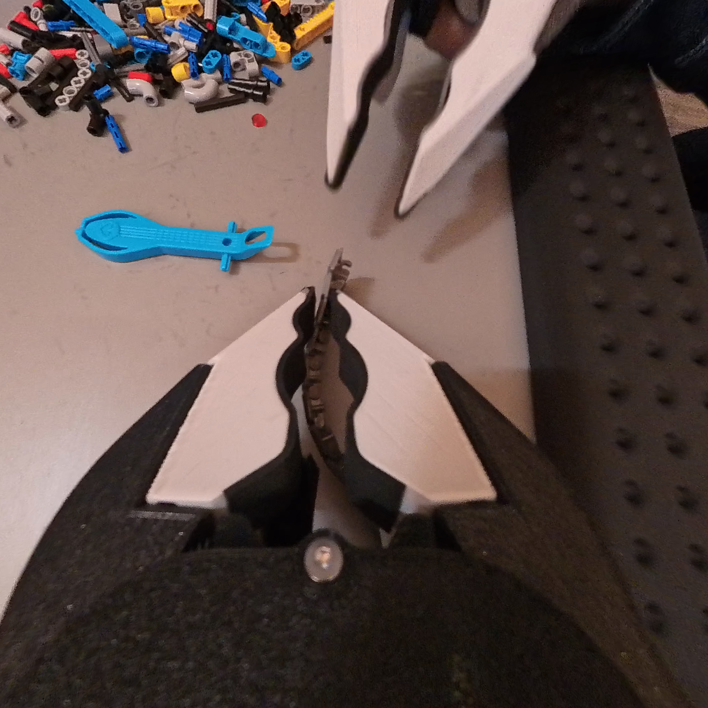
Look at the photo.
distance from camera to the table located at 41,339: 15.5 centimetres
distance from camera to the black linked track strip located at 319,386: 17.1 centimetres
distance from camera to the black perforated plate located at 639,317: 18.4 centimetres
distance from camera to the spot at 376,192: 20.4 centimetres
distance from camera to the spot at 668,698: 4.9 centimetres
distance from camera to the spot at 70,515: 5.9 centimetres
